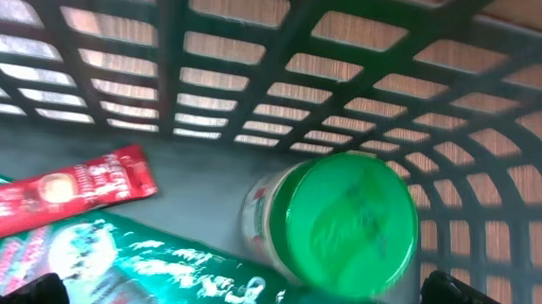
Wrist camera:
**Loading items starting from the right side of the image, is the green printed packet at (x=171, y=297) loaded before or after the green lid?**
after

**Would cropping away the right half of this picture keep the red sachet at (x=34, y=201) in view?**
yes

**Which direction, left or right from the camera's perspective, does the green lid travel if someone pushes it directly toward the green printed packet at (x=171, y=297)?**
left

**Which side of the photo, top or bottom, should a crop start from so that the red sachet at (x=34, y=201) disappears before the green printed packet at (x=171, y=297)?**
top

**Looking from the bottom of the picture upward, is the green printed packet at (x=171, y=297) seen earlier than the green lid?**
yes

